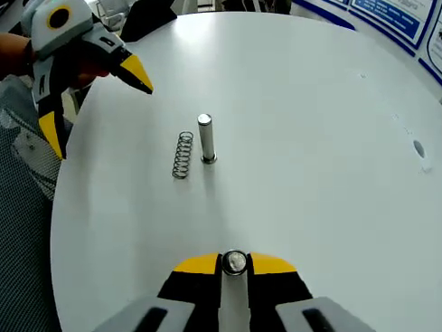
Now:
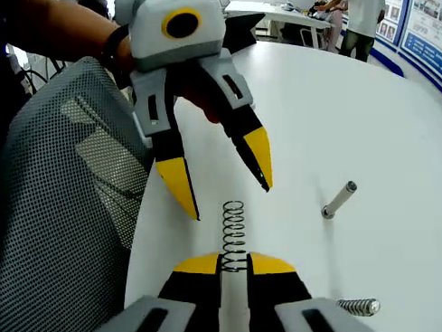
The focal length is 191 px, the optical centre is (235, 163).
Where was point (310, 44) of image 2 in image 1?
[253, 12]
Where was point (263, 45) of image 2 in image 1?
[185, 18]
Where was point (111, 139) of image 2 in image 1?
[36, 137]
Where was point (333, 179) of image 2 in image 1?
[223, 124]
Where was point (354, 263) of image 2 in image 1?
[250, 212]
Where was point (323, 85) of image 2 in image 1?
[235, 41]
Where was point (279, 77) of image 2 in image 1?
[188, 43]
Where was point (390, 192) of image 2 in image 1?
[304, 129]
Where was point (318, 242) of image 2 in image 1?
[200, 191]
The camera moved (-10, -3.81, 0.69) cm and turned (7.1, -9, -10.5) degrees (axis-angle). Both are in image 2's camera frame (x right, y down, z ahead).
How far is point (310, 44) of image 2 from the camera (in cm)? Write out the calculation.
In image 1: (253, 12)
Lens distortion: too large to triangulate
Estimated depth ≈ 179.5 cm
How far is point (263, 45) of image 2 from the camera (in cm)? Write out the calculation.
In image 1: (185, 18)
Lens distortion: too large to triangulate
Estimated depth ≈ 56.1 cm
